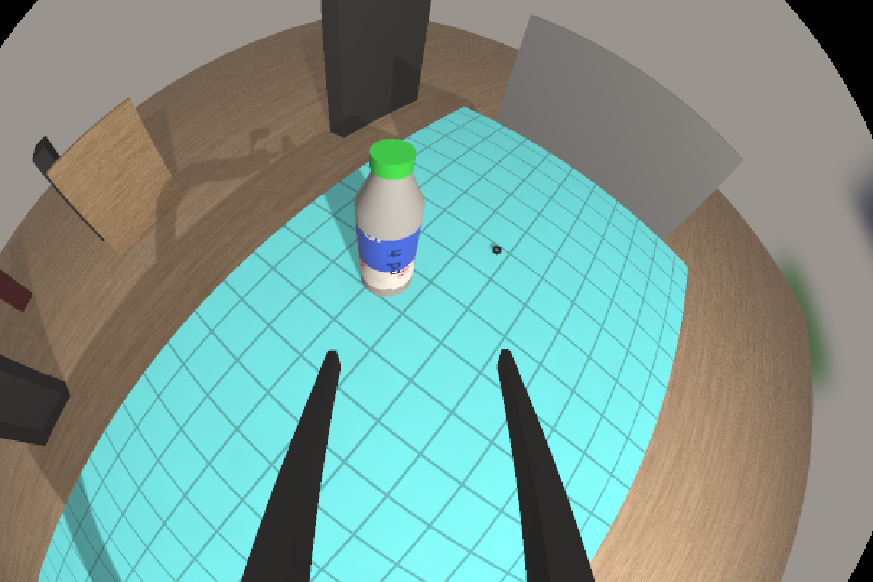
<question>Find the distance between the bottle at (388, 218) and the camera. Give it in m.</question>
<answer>0.208 m.</answer>
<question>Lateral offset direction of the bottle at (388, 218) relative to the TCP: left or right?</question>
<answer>Left.</answer>
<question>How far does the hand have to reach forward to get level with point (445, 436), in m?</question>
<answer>0.073 m.</answer>
